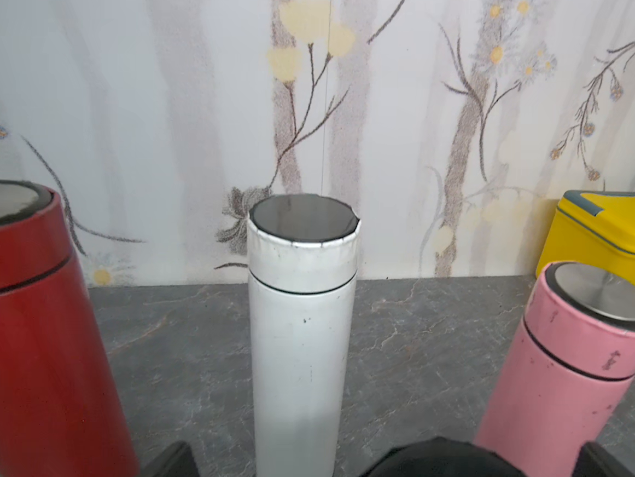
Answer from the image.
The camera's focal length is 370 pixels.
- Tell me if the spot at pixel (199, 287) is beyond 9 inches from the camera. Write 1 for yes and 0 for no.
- 1
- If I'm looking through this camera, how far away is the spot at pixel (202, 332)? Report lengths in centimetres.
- About 45.0 centimetres
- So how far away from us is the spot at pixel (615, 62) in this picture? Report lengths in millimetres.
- About 480 millimetres
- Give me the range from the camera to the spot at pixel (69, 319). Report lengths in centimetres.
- About 22.2 centimetres
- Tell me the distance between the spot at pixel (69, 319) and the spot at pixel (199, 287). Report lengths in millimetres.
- About 303 millimetres
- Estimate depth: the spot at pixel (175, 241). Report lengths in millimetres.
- About 540 millimetres
